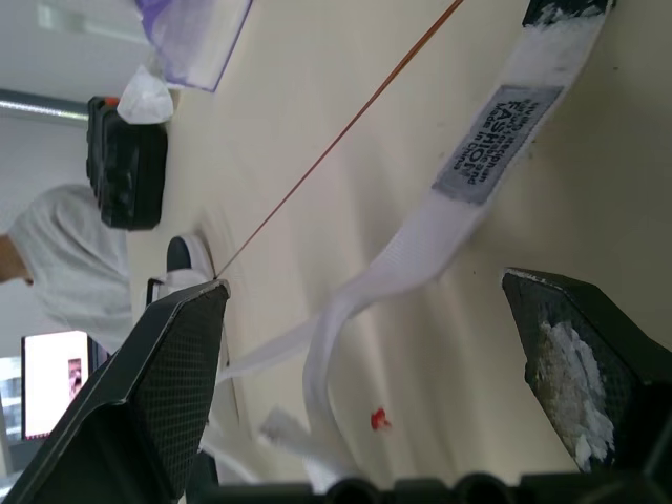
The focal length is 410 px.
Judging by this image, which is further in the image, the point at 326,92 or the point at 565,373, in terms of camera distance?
the point at 326,92

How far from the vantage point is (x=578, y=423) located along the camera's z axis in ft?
0.234

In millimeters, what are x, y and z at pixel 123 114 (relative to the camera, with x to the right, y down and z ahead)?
(-243, -158, 462)

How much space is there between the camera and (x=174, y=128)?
0.500 m

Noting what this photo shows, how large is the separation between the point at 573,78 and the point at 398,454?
141 millimetres

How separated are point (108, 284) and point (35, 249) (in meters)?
0.173

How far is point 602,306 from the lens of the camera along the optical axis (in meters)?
0.070

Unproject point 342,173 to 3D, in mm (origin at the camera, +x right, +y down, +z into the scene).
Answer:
(2, -38, 193)

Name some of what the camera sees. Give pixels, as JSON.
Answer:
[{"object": "labelled strap", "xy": [441, 226]}]

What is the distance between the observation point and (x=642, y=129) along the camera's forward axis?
0.093 meters

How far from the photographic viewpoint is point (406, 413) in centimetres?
15.7

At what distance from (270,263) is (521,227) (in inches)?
7.02

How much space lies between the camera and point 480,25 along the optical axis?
127 millimetres

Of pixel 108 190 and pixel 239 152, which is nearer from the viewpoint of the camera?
pixel 239 152

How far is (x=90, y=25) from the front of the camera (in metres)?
0.392

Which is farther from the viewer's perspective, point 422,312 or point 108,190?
point 108,190

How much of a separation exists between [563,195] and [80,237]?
3.426 ft

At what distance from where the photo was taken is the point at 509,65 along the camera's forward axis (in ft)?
0.346
